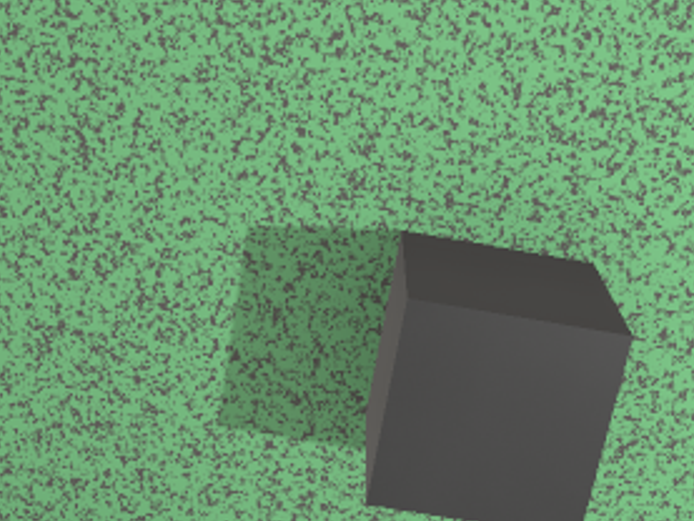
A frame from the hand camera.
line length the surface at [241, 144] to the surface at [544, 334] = 97mm
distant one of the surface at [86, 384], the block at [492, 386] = the surface at [86, 384]
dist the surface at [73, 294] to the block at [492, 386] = 122mm
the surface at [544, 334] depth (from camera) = 294mm
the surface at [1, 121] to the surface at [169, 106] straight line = 44mm
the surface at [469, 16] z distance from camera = 329mm
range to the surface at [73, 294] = 353mm
